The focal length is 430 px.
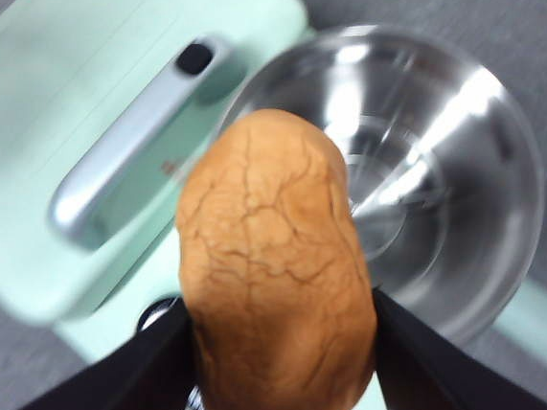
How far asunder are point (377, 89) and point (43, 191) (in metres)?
0.200

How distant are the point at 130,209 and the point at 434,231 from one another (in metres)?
0.171

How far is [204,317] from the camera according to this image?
3.98 inches

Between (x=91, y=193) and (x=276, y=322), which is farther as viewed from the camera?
(x=91, y=193)

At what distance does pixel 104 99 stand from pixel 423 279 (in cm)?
21.3

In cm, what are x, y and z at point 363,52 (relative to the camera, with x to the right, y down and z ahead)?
(4.5, -7.6, 21.5)

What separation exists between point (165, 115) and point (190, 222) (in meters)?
0.134

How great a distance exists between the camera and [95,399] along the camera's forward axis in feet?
0.239

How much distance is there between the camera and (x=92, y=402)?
7.2 centimetres

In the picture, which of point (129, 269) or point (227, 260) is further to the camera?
point (129, 269)

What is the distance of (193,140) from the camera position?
0.261m

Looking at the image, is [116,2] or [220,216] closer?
[220,216]

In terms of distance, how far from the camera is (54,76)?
0.903 ft

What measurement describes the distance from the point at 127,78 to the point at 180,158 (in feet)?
0.204

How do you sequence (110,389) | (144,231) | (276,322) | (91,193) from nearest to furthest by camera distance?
1. (110,389)
2. (276,322)
3. (91,193)
4. (144,231)

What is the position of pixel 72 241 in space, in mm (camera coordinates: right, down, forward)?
(-108, 20, 236)

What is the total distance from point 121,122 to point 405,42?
5.81 inches

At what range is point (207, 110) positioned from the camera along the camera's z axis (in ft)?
0.857

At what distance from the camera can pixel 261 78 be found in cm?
21.0

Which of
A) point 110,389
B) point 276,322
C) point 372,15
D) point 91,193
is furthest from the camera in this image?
point 372,15

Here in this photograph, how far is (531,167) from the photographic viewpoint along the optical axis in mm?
191

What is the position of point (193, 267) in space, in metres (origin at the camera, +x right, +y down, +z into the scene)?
(-0.019, 0.015, 0.104)

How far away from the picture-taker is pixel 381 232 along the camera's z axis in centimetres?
24.7
